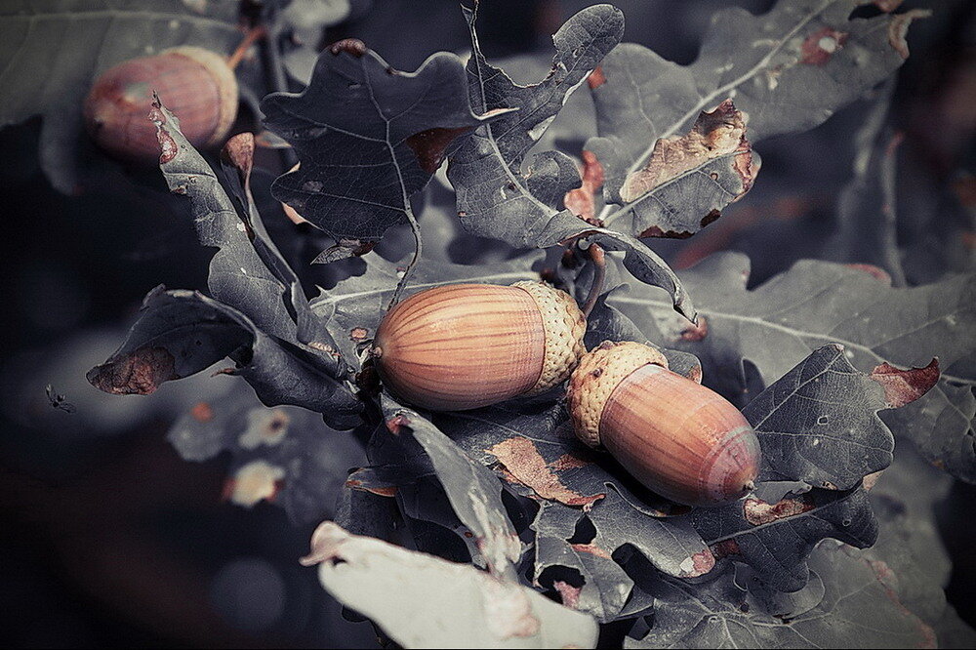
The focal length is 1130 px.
> What distance is the point at (x=362, y=0) from the camera at (cm)? Format: JSON
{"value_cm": 24.7}
> depth from camera for the textured acorn cap near (x=556, y=333)
I need it in cm. Format: JSON
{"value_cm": 16.7}
> Camera-to-acorn near (x=479, y=344) range (cm)? Format: JSON
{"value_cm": 15.8}
> Find the real distance, not the image one, between the textured acorn cap near (x=556, y=333) and the acorn near (x=479, y=344). I need it in cm. Format: JSON
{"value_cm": 1.4}
